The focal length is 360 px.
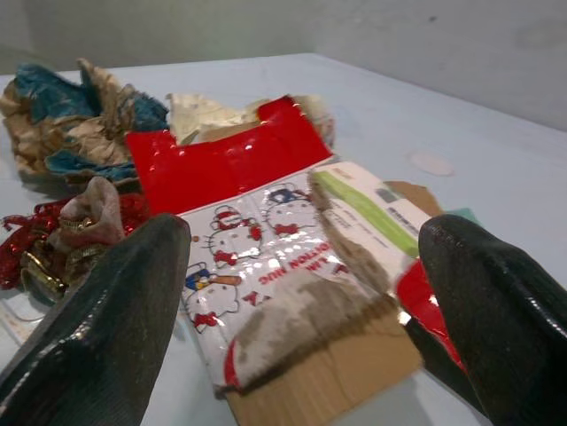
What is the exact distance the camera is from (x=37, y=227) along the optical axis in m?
0.16

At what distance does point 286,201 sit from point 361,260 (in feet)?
0.18

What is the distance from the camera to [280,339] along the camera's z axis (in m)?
0.15

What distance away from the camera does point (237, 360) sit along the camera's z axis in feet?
0.48

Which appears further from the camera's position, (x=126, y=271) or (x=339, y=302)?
(x=339, y=302)

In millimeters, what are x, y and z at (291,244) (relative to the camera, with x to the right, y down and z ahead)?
(5, 18, 183)

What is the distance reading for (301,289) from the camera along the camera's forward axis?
163 millimetres

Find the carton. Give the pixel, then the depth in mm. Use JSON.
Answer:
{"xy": [345, 373], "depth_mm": 137}

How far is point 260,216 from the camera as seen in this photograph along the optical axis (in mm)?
196

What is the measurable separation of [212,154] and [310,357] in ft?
0.42

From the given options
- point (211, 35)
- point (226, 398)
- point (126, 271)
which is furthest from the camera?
point (211, 35)

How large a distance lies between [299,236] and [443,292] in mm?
101

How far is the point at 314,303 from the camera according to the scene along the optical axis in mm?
157

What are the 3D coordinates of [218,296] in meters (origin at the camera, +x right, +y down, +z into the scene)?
(-0.029, 0.041, 0.168)

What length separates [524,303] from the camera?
0.202ft

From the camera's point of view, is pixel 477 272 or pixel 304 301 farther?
pixel 304 301

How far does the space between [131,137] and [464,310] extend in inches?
7.47

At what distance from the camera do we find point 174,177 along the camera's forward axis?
0.664ft
